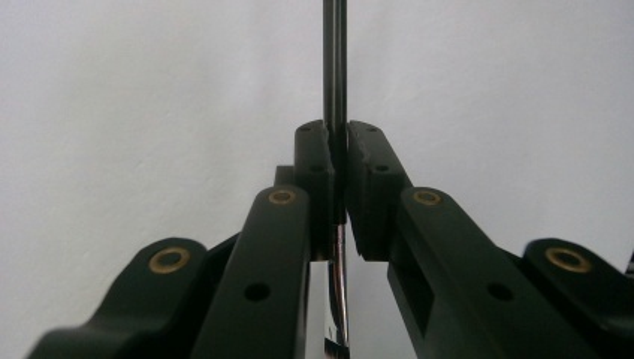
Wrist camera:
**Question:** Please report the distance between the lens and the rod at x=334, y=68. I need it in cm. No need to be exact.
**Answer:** 11

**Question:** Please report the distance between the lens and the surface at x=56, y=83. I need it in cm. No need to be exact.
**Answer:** 16

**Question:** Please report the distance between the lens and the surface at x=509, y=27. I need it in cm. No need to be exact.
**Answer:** 18

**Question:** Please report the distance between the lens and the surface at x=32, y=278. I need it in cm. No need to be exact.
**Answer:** 14

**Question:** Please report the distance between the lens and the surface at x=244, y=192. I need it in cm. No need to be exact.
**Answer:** 16

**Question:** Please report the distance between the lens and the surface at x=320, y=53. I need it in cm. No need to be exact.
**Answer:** 17

